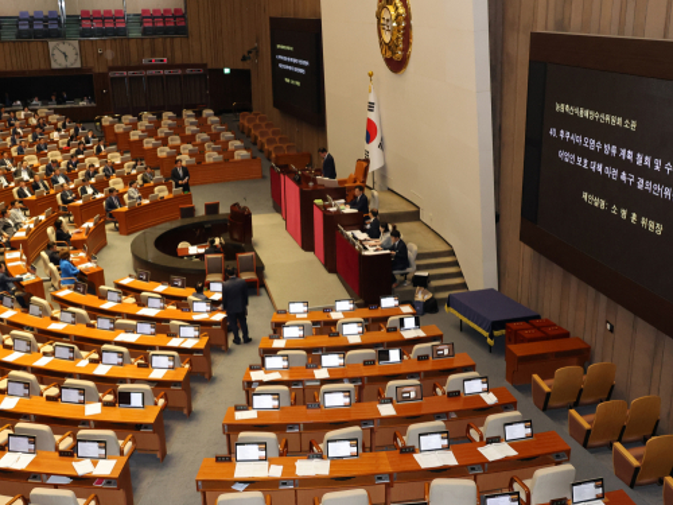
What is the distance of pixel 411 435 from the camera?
309 inches

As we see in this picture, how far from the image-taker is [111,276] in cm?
1572

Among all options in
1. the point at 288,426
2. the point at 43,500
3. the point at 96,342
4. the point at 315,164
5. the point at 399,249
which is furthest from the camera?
the point at 315,164

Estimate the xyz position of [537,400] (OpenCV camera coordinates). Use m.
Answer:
(2.82, 2.07, 10.01)

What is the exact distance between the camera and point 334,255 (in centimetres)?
1488

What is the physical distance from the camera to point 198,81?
33007mm

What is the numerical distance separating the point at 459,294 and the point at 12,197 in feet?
43.5

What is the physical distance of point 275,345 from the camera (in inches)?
433

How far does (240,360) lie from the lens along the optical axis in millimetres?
11902

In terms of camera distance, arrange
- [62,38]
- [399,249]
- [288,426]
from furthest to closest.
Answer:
[62,38]
[399,249]
[288,426]

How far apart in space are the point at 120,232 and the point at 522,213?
1114 centimetres

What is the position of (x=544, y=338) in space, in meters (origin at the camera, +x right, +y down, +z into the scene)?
(3.16, 1.31, 10.86)

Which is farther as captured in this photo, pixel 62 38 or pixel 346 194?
pixel 62 38

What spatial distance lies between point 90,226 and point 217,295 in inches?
210

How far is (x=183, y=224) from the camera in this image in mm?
17690

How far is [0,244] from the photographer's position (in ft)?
53.2

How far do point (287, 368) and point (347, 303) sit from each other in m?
2.28

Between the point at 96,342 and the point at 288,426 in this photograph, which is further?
the point at 96,342

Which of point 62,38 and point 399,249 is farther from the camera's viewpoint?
point 62,38

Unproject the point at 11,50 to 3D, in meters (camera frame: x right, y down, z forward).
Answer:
(-13.78, -8.56, 30.88)

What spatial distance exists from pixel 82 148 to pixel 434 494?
20.3 m

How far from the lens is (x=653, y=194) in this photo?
8357 mm

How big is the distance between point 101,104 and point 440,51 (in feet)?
73.9
